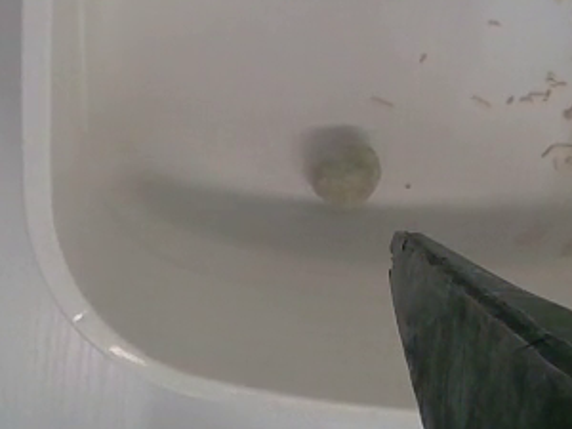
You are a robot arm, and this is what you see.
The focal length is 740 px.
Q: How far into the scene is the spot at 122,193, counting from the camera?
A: 31.7 cm
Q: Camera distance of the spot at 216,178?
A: 32.8 cm
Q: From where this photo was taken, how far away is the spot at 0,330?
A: 32.9 cm
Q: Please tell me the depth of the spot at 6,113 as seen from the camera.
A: 30.0 cm
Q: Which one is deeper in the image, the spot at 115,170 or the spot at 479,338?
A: the spot at 115,170
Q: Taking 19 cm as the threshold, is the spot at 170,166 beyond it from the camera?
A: yes
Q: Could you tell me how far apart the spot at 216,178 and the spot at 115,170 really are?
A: 4.5 cm
